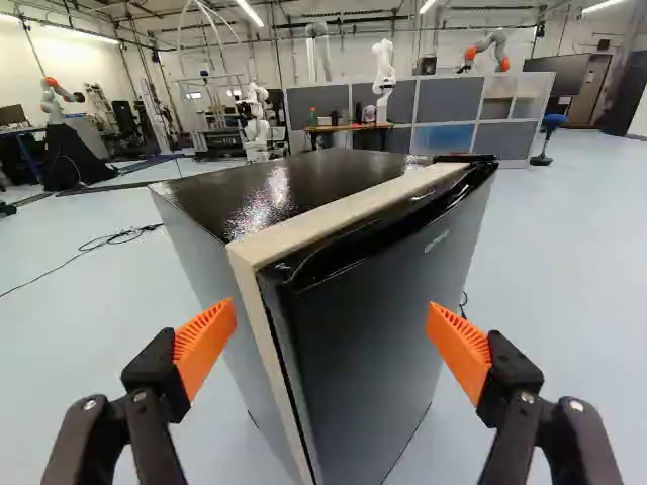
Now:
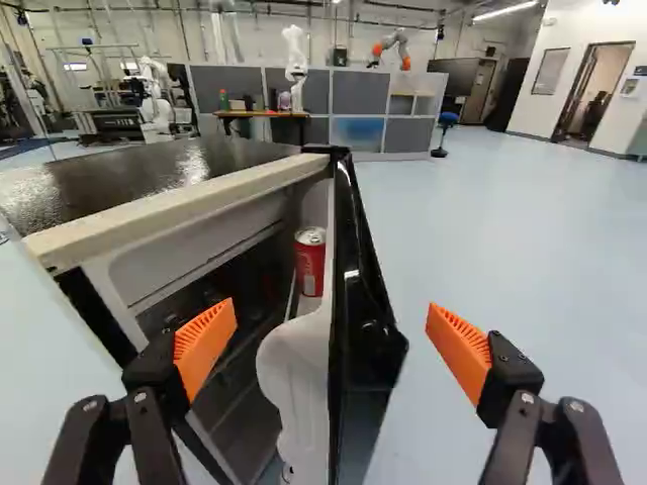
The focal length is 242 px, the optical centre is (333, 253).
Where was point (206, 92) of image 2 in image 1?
[298, 111]
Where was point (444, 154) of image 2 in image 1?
[547, 161]
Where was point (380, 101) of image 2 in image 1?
[472, 106]
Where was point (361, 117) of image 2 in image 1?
[447, 125]
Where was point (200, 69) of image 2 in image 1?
[295, 90]
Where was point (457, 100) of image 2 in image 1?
[561, 101]
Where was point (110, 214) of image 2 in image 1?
[300, 224]
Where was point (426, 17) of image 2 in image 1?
[522, 15]
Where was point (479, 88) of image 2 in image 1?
[590, 86]
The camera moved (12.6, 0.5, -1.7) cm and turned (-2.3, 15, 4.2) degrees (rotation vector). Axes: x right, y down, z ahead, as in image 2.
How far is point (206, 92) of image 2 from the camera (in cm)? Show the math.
Same point in image 1: (298, 111)
Lens distortion: small
Corrected for the turn = (298, 111) rotated by (2.3, -15, -4.2) degrees = (215, 91)
Shift in x = 215 − 206 = 9 px, too small to triangulate
Estimated depth ≈ 274.4 cm
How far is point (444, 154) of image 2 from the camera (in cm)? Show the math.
Same point in image 1: (547, 161)
Lens distortion: small
Corrected for the turn = (547, 161) rotated by (2.3, -15, -4.2) degrees = (450, 155)
Shift in x = 450 − 444 = 6 px, too small to triangulate
Estimated depth ≈ 427.3 cm
